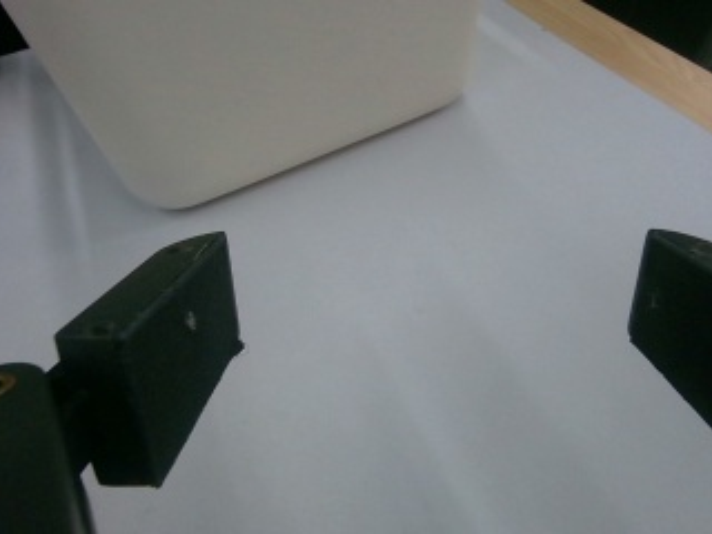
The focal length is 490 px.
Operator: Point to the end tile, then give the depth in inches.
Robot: I don't see any end tile in this image.
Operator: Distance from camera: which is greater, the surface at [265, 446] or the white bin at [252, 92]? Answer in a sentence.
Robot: Comparing how far the surface at [265, 446] and the white bin at [252, 92] are from the camera, the farther is the white bin at [252, 92].
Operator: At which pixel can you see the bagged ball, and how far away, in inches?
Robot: The camera can't see the bagged ball from here.
